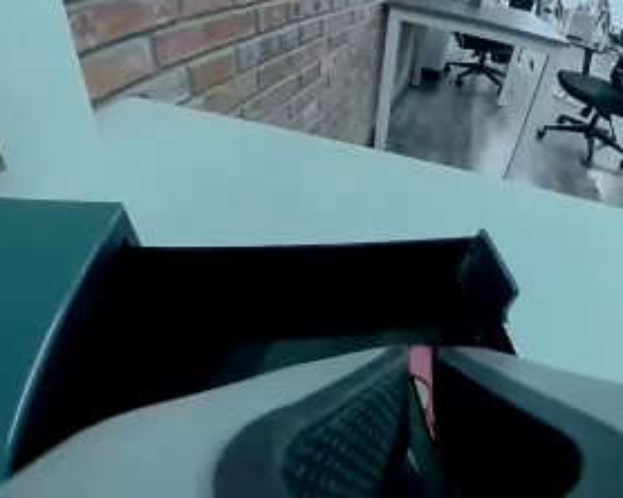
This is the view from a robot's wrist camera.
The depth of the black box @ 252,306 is 18.0cm.
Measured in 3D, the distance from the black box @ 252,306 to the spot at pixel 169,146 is 21.3cm.
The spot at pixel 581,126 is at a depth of 165.8cm.
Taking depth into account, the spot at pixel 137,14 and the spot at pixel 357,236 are 40.0cm apart.
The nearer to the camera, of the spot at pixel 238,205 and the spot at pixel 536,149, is the spot at pixel 238,205.
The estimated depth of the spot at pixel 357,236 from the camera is 23.3cm.
